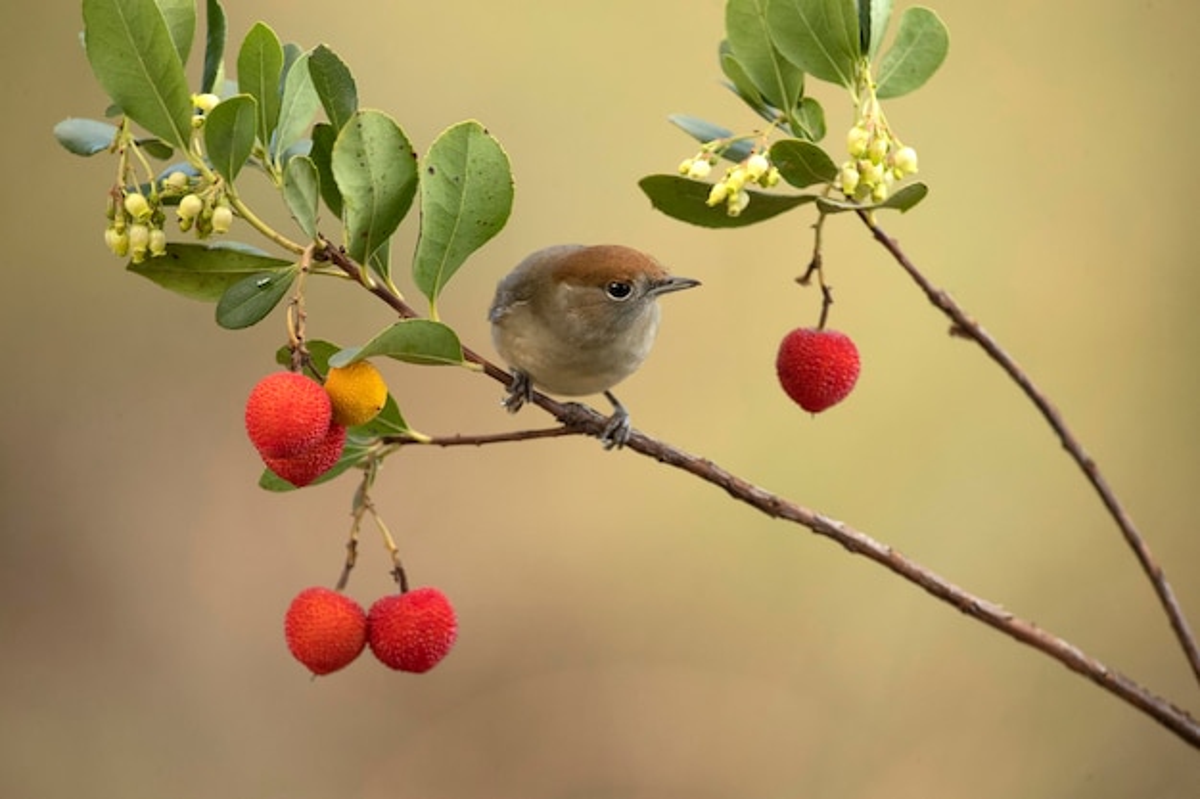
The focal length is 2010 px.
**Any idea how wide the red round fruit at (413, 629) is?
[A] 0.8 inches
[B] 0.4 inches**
[A] 0.8 inches

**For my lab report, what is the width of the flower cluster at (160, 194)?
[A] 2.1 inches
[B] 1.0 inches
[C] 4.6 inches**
[B] 1.0 inches

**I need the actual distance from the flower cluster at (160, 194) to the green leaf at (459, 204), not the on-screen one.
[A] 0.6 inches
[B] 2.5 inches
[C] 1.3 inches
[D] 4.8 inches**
[B] 2.5 inches

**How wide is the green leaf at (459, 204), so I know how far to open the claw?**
0.8 inches.

